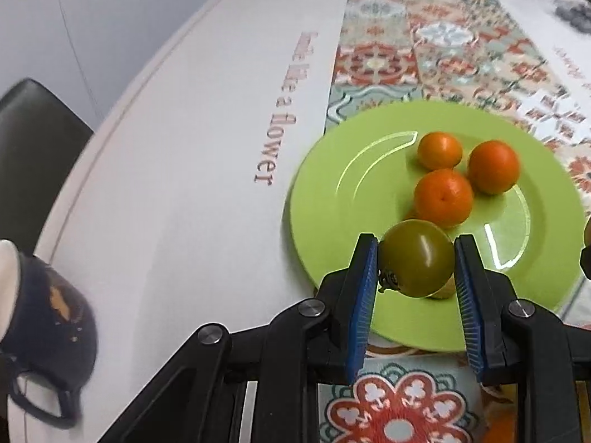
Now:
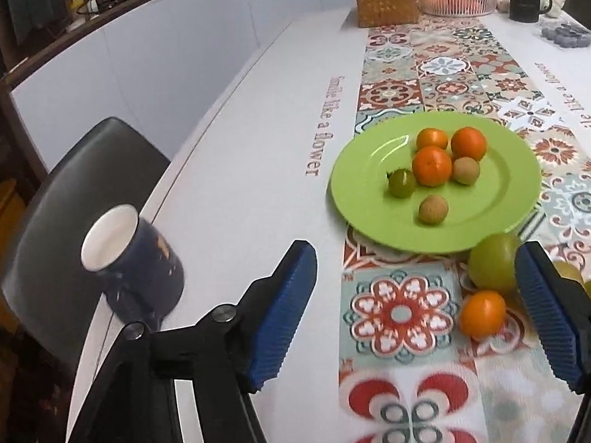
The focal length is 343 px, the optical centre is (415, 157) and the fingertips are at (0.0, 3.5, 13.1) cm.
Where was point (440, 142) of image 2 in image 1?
[452, 155]
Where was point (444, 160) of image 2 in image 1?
[461, 190]
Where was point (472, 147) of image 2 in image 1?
[499, 170]
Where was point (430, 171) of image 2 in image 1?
[445, 210]
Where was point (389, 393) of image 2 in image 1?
out of view
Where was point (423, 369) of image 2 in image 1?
out of view
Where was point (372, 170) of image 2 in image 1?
[349, 188]
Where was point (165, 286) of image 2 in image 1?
[74, 356]
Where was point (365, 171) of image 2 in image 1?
[339, 190]
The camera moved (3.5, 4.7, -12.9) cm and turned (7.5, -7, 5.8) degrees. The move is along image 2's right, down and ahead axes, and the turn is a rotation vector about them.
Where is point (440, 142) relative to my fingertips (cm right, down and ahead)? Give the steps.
In image 1: (452, 155)
Lens distortion: small
Without the rotation = (452, 155) rotated by (-7.5, 7, -5.8) degrees = (497, 195)
Disparity in x = 497 - 440 = 57 px
Pixels from centre = 497 - 415 = 82 px
Depth = (focal length * move right - pixels from centre * move ahead) / disparity = (343 * 3.5 - 82 * (-12.9)) / 57 = (1200.5 - (-1057.8)) / 57 = 2258.3 / 57 = 39.6 cm
Right of the camera = (x - centre x) * depth / focal length = (440 - 415) * 39.6 / 343 = 2.9 cm
Down from the camera = (y - centre y) * depth / focal length = (142 - 157) * 39.6 / 343 = -1.7 cm
From the fingertips = (right, down, depth) - fingertips = (2.9, -1.7, 39.6) - (0.0, 3.5, 13.1) = (2.9, -5.2, 26.5) cm
Between the fingers? no
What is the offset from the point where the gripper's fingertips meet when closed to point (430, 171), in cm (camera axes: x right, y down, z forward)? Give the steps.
In image 1: (445, 210)
Lens distortion: small
Without the rotation = (445, 210) rotated by (-7.5, 7, -5.8) degrees = (497, 253)
Disparity in y = 253 - 171 = 82 px
Pixels from centre = 253 - 157 = 96 px
Depth = (focal length * move down - pixels from centre * move ahead) / disparity = (343 * 4.7 - 96 * (-12.9)) / 82 = (1612.1 - (-1238.4)) / 82 = 2850.5 / 82 = 34.8 cm
Right of the camera = (x - centre x) * depth / focal length = (430 - 415) * 34.8 / 343 = 1.5 cm
Down from the camera = (y - centre y) * depth / focal length = (171 - 157) * 34.8 / 343 = 1.4 cm
From the fingertips = (right, down, depth) - fingertips = (1.5, 1.4, 34.8) - (0.0, 3.5, 13.1) = (1.5, -2.1, 21.7) cm
Between the fingers? no
